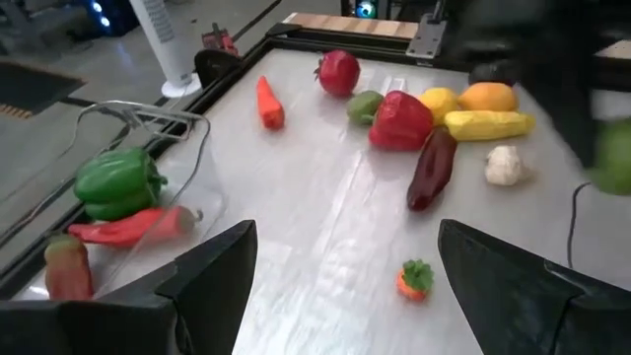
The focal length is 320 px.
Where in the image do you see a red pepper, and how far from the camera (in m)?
[400, 120], 0.389 m

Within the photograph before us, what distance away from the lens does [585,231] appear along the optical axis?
1.081 ft

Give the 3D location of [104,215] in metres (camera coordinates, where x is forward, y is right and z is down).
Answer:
(0.344, -0.233, 0.038)

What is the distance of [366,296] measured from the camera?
30.0 centimetres

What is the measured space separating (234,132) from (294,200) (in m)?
0.169

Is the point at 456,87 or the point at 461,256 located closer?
the point at 461,256

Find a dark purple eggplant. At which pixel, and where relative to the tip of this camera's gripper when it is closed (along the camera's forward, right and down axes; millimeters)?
(432, 170), offset (252, 119, -31)

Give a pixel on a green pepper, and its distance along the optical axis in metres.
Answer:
[117,181], 0.339 metres

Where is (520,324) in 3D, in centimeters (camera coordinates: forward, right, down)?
(7.0, 4.4, 3.2)

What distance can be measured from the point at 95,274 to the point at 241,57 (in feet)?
1.448

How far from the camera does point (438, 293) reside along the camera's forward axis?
0.297 metres

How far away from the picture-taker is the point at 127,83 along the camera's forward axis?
2.468 m

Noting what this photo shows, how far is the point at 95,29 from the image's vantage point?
3085 millimetres

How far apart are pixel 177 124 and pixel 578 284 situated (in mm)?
498

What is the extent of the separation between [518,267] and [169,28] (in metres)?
2.413

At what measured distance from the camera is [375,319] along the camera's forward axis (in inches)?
11.23

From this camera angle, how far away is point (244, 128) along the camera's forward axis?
0.491 meters

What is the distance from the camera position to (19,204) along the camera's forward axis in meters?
1.691

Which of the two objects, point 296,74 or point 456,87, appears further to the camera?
point 296,74
